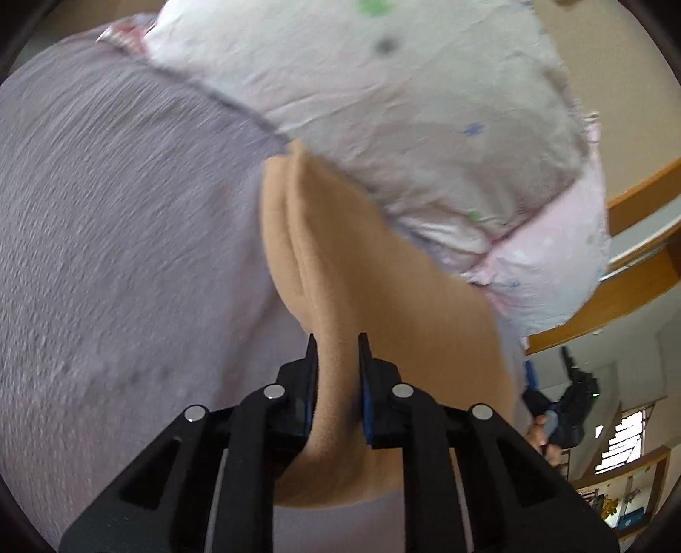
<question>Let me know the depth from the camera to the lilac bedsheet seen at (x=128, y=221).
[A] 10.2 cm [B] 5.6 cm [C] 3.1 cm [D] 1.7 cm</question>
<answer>[A]</answer>
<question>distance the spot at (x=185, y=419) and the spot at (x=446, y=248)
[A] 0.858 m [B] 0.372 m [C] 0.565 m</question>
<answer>[B]</answer>
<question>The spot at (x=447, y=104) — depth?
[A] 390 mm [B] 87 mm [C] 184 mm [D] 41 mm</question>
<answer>[C]</answer>
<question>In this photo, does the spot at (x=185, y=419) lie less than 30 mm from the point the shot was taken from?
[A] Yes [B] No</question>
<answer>[B]</answer>
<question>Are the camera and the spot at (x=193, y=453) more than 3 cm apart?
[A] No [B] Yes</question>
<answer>[B]</answer>
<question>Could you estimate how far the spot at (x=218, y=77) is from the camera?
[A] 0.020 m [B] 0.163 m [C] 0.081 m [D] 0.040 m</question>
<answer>[B]</answer>
